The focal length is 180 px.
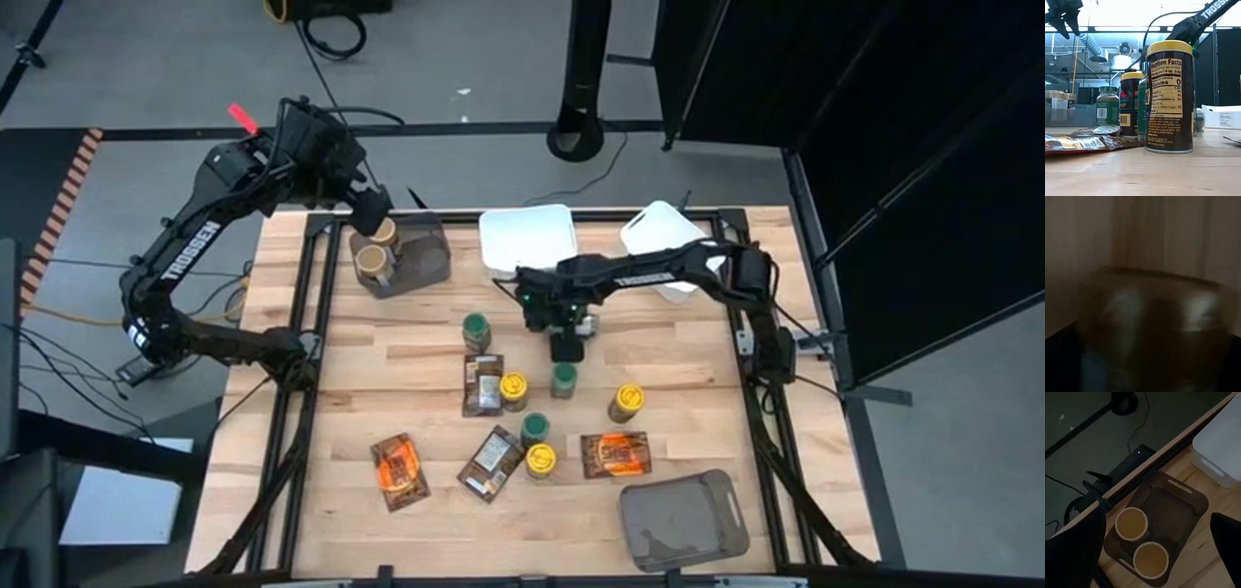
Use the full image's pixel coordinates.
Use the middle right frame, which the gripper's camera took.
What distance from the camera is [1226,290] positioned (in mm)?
92

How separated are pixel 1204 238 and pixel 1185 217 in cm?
1.3

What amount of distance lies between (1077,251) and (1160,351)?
5.6 centimetres

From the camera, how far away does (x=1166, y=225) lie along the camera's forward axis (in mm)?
80

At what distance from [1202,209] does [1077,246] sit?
0.189 feet

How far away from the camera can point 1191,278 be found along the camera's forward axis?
0.289 ft

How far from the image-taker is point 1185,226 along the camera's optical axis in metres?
0.081

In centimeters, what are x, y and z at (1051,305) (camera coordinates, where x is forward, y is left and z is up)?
(8.2, 4.5, -0.6)

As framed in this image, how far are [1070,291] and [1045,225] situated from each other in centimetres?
3.1

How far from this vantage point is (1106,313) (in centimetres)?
7.7

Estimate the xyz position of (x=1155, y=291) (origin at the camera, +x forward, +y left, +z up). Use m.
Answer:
(0.079, -0.005, 0.001)

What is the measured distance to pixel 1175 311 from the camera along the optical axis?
3.05 inches

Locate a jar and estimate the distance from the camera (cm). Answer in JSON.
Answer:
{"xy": [1158, 329], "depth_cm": 7.5}

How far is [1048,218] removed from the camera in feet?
0.237

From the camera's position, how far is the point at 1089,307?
0.080 metres
